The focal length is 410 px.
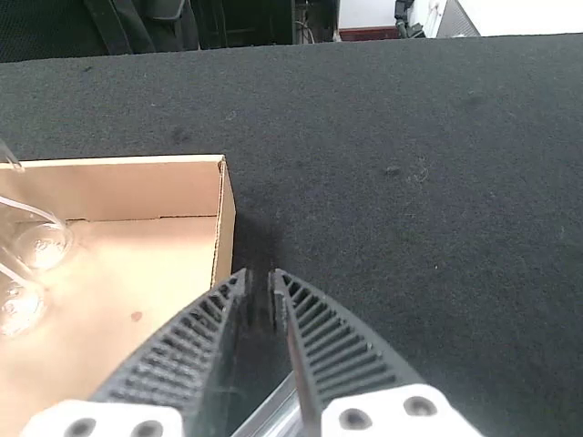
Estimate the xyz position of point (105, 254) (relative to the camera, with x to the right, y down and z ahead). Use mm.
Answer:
(-119, 26, 275)

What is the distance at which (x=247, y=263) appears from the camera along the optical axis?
0.260 metres

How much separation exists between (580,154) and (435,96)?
11.0 cm

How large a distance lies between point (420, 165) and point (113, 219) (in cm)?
22.0

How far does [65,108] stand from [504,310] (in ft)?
1.203

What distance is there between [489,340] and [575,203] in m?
0.118

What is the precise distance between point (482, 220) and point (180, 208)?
0.645ft

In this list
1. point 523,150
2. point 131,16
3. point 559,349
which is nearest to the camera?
point 559,349

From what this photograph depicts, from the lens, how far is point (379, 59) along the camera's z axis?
0.367 m

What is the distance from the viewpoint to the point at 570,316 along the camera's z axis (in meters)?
0.227

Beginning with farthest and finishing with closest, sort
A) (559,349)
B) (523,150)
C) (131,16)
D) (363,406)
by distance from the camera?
(131,16), (523,150), (559,349), (363,406)

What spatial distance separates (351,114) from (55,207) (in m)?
0.226

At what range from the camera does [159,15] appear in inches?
27.78

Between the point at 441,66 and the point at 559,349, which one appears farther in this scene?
the point at 441,66

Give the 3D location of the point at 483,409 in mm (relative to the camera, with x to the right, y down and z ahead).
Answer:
(97, 95, 204)

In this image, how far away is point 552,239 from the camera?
254 mm

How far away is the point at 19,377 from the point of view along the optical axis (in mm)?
233

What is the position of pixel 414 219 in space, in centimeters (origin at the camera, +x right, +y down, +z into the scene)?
(8.4, 0.3, 26.8)

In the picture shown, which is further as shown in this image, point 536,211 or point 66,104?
point 66,104

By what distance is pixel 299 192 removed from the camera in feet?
0.945

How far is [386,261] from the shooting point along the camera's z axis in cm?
25.3

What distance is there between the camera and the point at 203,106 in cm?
34.9

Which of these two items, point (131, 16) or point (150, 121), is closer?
point (150, 121)
